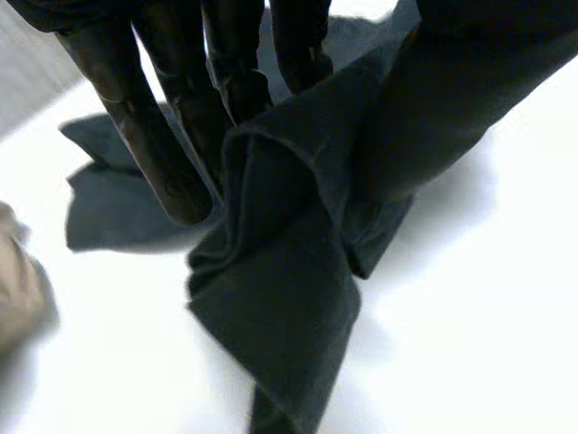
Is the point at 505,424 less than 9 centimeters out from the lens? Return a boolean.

False

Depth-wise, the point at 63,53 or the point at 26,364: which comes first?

The point at 26,364.

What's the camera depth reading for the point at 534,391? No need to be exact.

18 centimeters.

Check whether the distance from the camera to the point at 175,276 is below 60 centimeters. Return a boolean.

True

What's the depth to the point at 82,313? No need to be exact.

28 centimeters.

